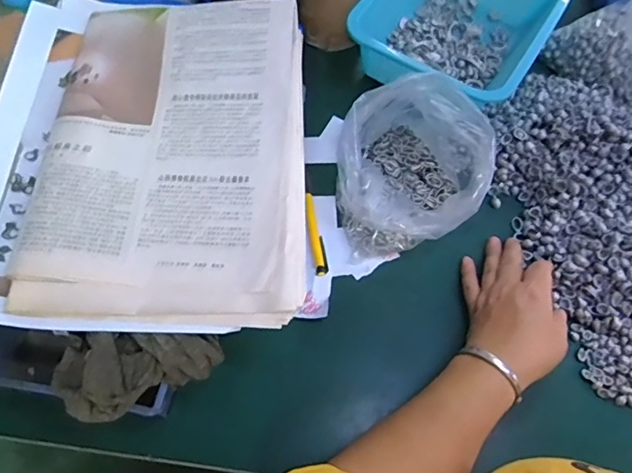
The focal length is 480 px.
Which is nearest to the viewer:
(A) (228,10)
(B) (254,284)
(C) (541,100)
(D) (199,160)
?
(B) (254,284)

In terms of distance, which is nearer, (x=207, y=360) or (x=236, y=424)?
(x=207, y=360)

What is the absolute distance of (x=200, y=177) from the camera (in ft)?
1.234

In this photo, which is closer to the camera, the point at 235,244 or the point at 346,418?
the point at 235,244

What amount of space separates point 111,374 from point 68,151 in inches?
6.91

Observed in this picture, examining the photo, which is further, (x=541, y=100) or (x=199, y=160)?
(x=541, y=100)

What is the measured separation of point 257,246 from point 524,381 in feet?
0.744

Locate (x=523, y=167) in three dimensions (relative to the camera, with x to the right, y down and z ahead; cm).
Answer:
(21.7, -7.3, 50.3)

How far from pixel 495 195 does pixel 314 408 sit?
0.284 metres

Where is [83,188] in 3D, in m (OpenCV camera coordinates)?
(-0.175, -0.036, 0.362)

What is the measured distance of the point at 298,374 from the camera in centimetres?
42.3

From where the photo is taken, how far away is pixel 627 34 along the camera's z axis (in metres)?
0.534

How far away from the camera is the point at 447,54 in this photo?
0.590m

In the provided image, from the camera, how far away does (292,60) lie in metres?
0.402

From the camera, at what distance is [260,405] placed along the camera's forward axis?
1.344ft

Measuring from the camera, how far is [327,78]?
57.5cm

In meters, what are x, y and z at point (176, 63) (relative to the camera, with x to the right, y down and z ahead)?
(-0.120, -0.149, 0.411)

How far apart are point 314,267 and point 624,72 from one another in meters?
0.406

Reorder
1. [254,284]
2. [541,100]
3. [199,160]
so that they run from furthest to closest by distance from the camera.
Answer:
[541,100], [199,160], [254,284]

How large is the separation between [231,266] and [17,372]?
0.673 ft

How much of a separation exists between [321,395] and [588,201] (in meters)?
0.329

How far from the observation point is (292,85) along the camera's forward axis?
0.394 meters

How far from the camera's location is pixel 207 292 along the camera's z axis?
341 millimetres
